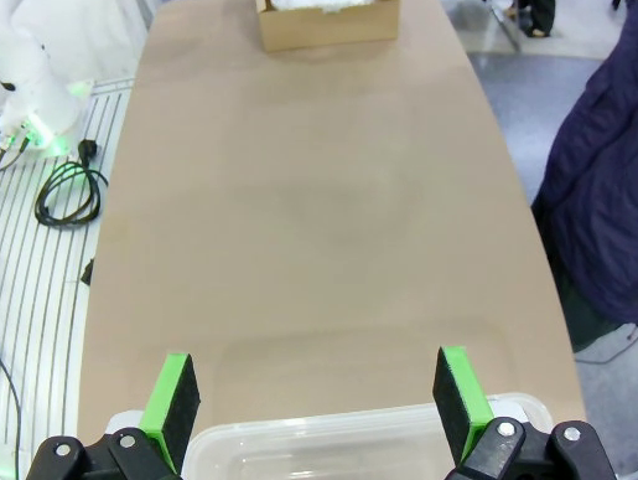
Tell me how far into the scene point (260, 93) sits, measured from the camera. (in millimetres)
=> about 702 mm
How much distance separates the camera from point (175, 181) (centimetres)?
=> about 62.2 cm
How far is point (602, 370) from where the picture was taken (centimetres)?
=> about 133.8 cm
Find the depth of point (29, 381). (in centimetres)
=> about 61.5 cm
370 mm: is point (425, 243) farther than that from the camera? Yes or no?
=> yes
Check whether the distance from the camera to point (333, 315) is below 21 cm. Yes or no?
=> no
